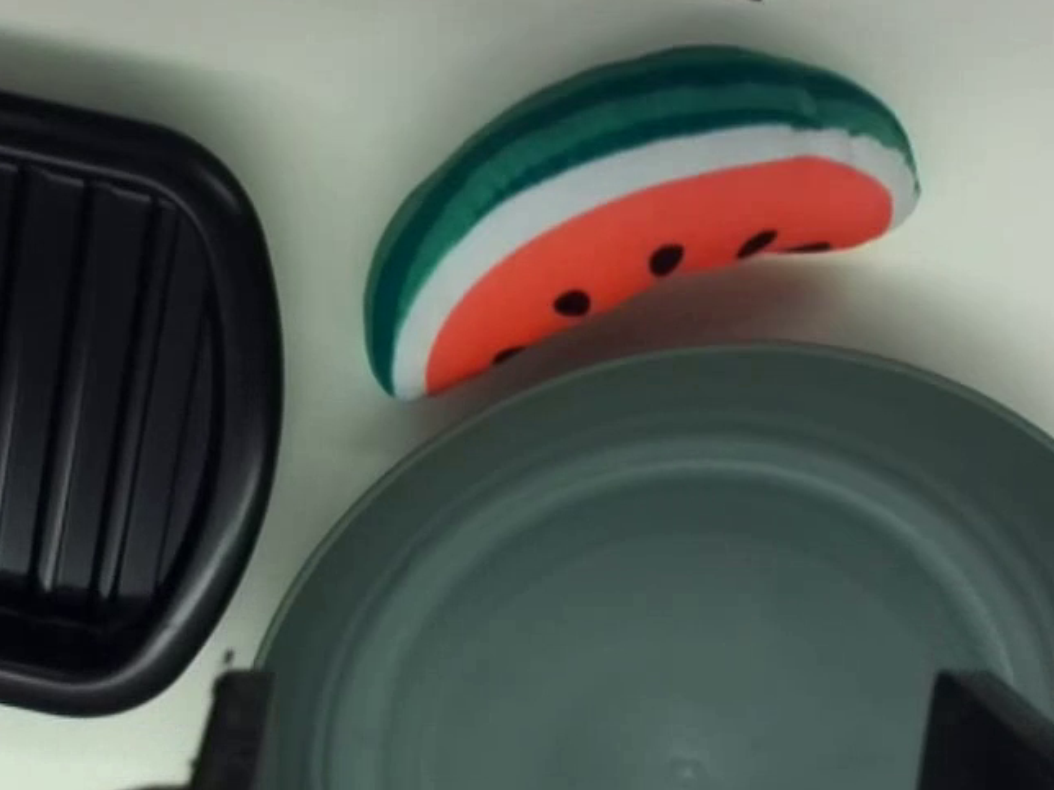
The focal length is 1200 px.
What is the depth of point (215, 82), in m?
0.30
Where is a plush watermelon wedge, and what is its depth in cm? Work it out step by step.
Position in the image: (696, 159)
Opposite edges: (369, 281), (881, 103)
Size in pixels = sqrt((881 - 369)**2 + (281 - 103)**2) = 542 px
Real size ~ 12.1 cm
Depth = focal length * real size / size in pixels = 1200 * 12.1 / 542 = 26.8 cm
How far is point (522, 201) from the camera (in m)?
0.26
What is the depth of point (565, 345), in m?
0.31
